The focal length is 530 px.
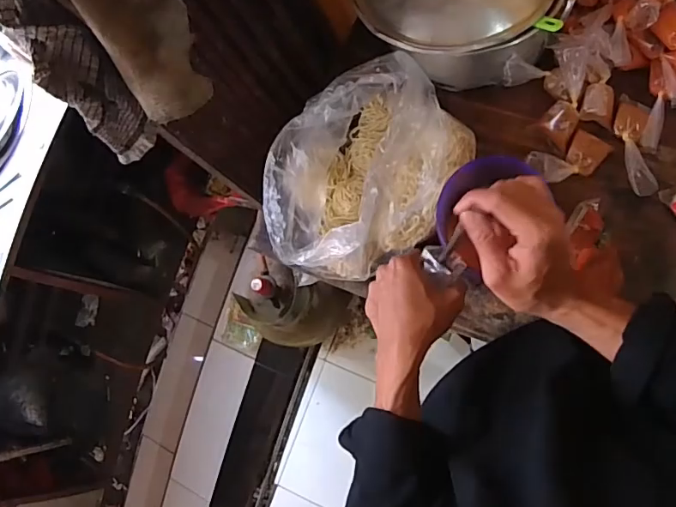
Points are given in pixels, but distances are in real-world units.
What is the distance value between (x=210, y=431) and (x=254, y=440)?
0.542 feet

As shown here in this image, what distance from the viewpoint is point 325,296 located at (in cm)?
130.8

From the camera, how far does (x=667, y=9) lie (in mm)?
515

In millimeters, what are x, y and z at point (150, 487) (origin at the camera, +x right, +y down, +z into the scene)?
(-678, 825, 1657)

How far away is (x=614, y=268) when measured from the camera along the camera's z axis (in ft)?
1.703

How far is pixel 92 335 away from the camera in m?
1.854

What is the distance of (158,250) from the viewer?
178.4 cm

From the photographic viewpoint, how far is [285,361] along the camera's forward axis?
145.7 centimetres

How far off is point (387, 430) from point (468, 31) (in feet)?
1.459

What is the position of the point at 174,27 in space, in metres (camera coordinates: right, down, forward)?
(-0.160, -0.208, 0.451)

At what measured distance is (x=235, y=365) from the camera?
5.062 feet

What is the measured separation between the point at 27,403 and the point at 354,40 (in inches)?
69.07

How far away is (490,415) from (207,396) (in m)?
1.288

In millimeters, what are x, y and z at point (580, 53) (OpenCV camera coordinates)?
(280, -234, 542)

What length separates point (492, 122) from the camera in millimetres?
654

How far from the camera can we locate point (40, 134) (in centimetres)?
117.5
